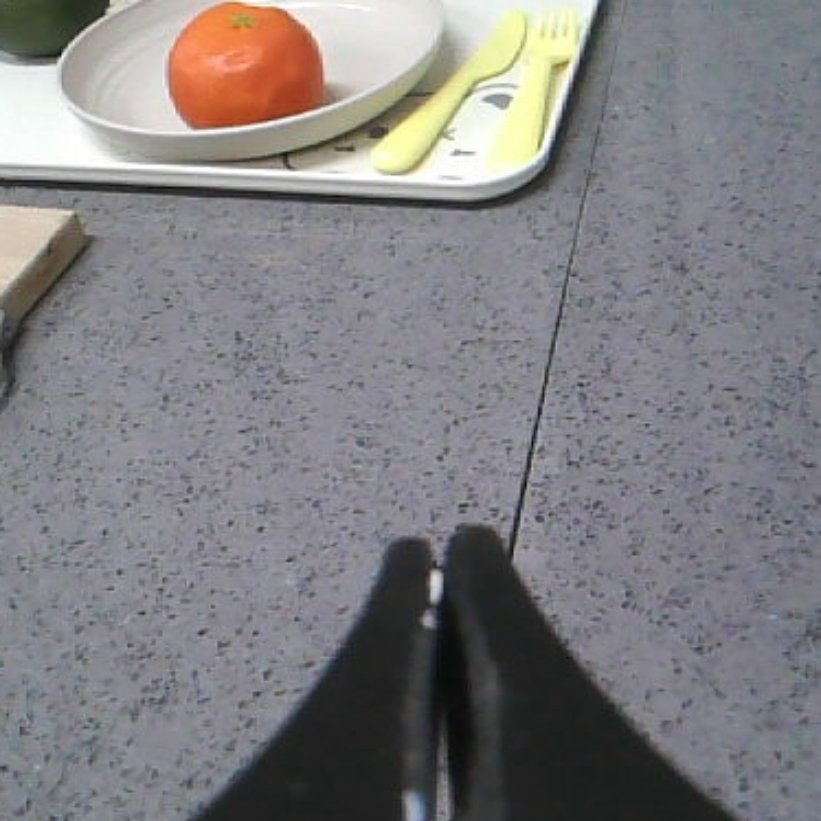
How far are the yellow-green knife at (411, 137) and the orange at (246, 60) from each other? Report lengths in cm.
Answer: approx. 8.1 centimeters
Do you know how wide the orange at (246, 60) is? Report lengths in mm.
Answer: approx. 69 millimeters
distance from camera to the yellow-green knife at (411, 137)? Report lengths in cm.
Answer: approx. 50.1 centimeters
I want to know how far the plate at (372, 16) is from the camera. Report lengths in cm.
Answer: approx. 61.9 centimeters
